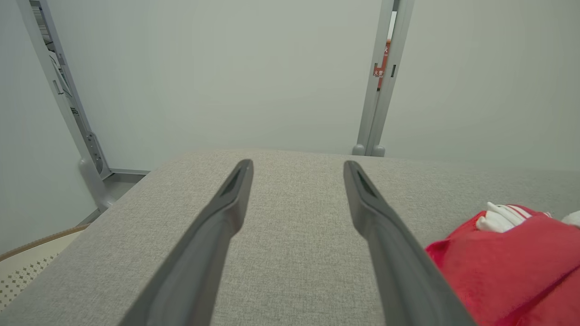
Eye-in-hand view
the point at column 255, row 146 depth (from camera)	79.5 cm
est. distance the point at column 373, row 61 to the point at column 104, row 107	89.8 cm
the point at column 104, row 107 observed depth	75.7 cm
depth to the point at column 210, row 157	42.5 cm
